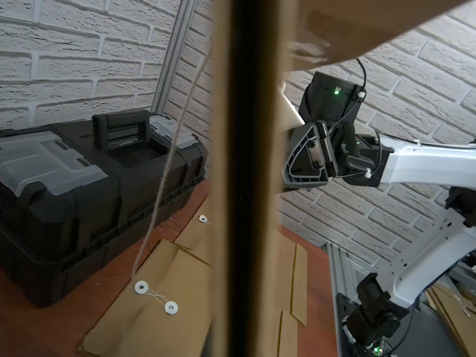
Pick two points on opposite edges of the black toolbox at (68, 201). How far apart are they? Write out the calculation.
Real size ≈ 24.0 cm
Opposite edges: (56, 123), (81, 281)
Size in pixels = √((81 − 56)² + (281 − 123)²) = 160 px
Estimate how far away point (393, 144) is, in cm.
38.3
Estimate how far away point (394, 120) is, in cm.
67.7
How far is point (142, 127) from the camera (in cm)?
50.0
